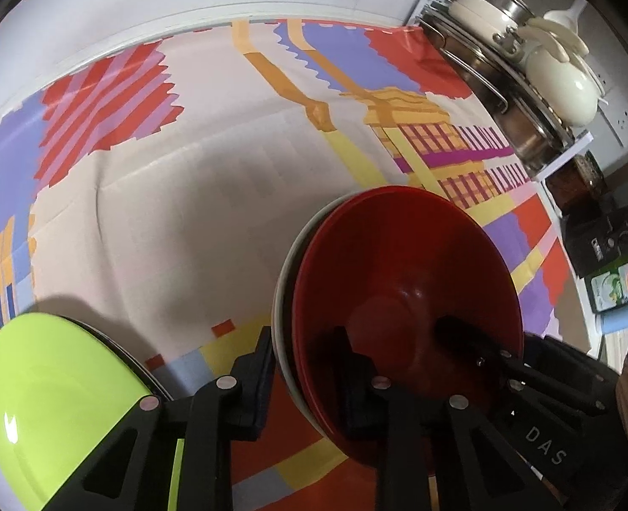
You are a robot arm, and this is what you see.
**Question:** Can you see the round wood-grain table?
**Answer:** no

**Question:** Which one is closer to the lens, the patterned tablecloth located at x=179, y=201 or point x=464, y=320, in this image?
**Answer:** point x=464, y=320

